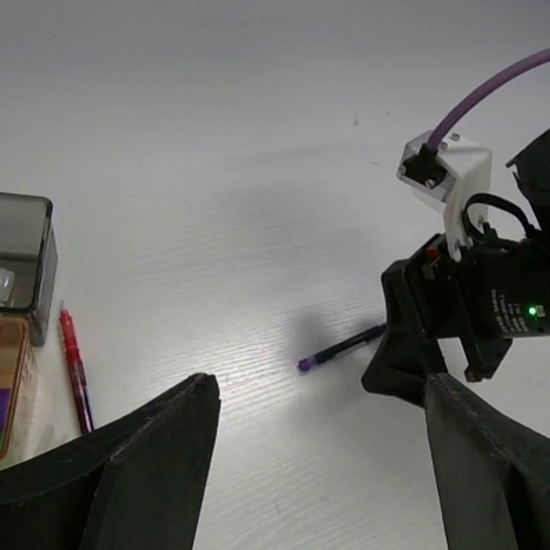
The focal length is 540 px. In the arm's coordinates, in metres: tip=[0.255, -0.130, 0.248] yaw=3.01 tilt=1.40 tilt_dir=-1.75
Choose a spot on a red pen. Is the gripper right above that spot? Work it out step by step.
Red pen: pixel (68, 333)
Where the gripper would land: (217, 519)
Error right in the image ≈ -0.112 m
Error up in the image ≈ 0.110 m
Image right, in the arm's axes = (cos(yaw), sin(yaw)) = (cos(3.01), sin(3.01)) = (-0.991, 0.131)
Image up, in the arm's axes = (-sin(yaw), cos(yaw)) = (-0.131, -0.991)
Move = error right · image right + error up · image up = -0.112 · (-0.991, 0.131) + 0.110 · (-0.131, -0.991) = (0.097, -0.124) m
Target = tip + move = (0.255, -0.130) + (0.097, -0.124) = (0.352, -0.254) m
Distance to move = √(0.097² + (-0.124)²) = 0.157 m
Lined up (within 0.02 m)? 0.157 ≥ 0.02, so no
